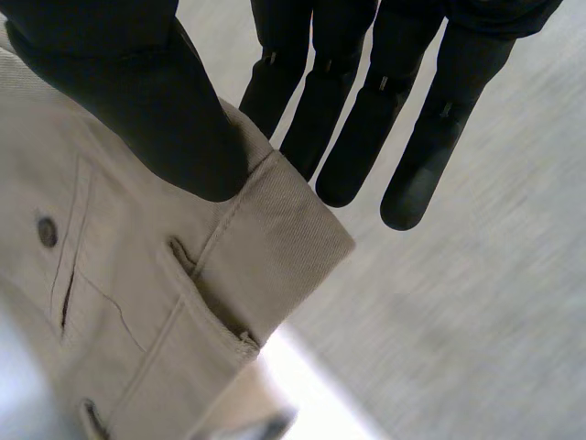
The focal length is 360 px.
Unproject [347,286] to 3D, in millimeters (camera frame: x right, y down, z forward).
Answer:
(85, 102, 533)

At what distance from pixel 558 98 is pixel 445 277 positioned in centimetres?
28.7

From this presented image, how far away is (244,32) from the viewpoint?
0.61 meters

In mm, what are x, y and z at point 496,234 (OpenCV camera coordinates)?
(284, 24, 492)

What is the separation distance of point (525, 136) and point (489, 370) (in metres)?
0.32

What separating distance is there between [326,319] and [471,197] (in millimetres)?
270

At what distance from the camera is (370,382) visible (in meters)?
0.51

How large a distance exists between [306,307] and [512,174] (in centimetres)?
34.5

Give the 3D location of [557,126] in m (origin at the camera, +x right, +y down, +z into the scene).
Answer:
(0.362, -0.123, 0.483)

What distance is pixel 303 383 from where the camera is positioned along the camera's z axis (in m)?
0.53

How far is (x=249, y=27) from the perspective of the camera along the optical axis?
611 mm

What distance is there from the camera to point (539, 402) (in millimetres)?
465

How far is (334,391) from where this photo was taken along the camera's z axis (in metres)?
0.52

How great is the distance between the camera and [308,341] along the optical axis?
0.54 m

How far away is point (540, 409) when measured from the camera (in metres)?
0.46

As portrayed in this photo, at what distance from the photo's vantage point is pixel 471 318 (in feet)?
1.61

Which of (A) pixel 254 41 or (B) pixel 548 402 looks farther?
(A) pixel 254 41

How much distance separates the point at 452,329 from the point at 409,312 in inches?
2.38

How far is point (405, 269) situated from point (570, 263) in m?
0.21
